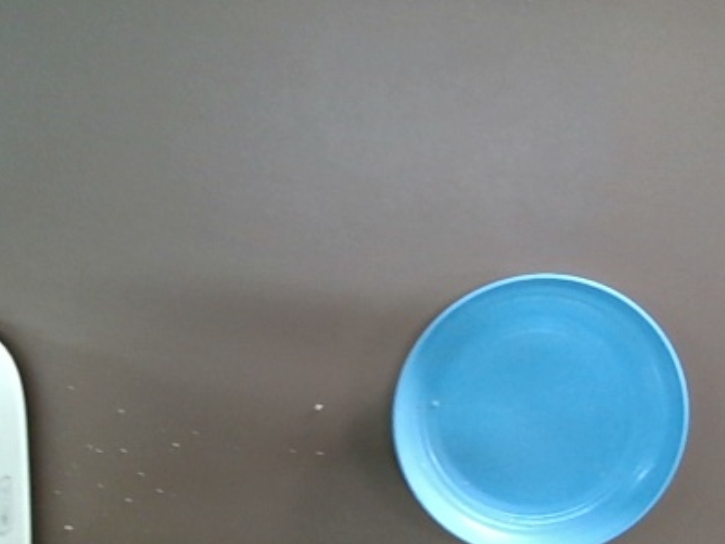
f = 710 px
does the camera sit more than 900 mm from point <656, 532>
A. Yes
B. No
B.

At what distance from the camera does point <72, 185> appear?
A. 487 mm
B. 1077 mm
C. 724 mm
A.

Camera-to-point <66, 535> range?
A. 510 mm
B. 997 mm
A.

